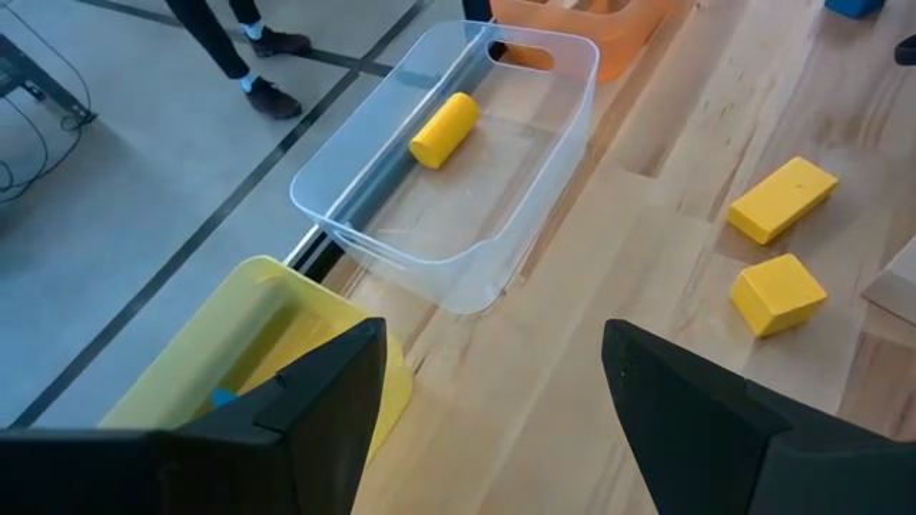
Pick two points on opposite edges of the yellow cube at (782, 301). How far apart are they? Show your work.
Real size ≈ 3.9 cm
Edge pixels: (757, 265), (798, 324)
Size in pixels = √((798 - 757)² + (324 - 265)²) = 72 px
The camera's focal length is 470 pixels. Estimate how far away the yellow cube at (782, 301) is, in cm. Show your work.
Distance = focal length · real size / size in pixels = 470 · 3.9 / 72 = 25.5 cm
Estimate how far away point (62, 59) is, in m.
2.787
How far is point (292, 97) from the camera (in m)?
2.101
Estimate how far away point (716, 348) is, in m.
0.262
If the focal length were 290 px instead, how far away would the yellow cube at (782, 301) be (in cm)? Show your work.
Distance = focal length · real size / size in pixels = 290 · 3.9 / 72 = 15.7 cm
